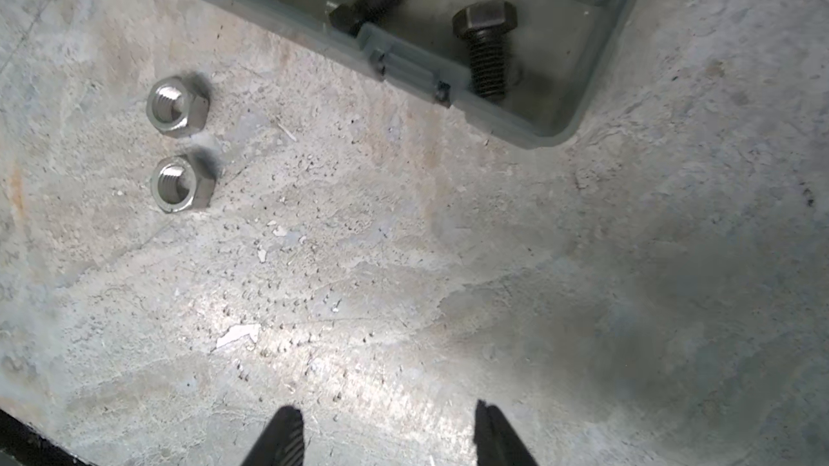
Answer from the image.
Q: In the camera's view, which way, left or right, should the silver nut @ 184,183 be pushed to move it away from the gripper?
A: left
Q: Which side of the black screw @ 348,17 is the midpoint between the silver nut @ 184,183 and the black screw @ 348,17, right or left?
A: left
